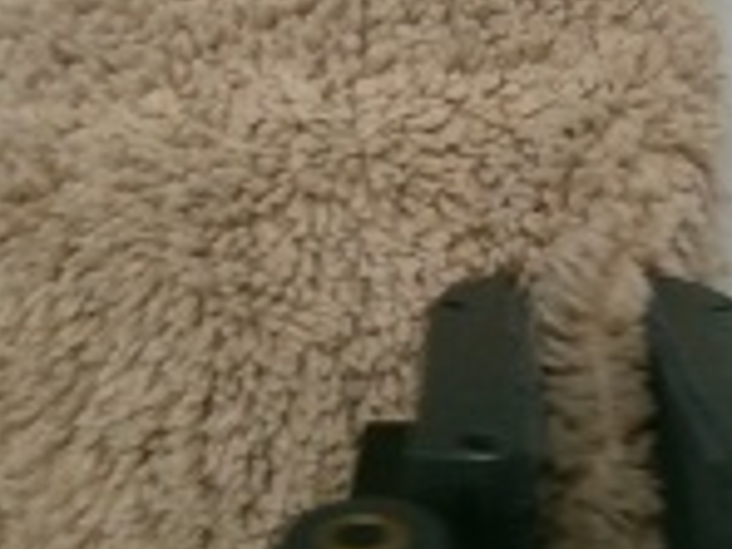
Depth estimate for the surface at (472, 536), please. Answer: 70 millimeters.
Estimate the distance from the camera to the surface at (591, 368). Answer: 92 millimeters.
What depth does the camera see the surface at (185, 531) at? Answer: 100 millimeters.
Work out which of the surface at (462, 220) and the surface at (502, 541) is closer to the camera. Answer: The surface at (502, 541).
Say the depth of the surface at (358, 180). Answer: 113 millimeters.
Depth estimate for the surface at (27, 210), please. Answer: 128 millimeters.
